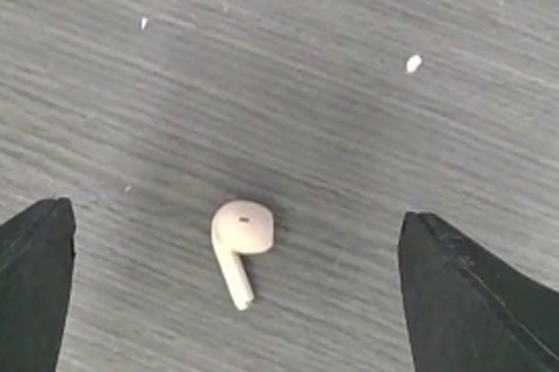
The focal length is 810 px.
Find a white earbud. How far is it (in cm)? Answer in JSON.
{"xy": [241, 225], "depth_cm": 22.5}
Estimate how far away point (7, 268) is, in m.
0.110
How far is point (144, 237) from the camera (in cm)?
23.9
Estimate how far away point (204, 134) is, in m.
0.238
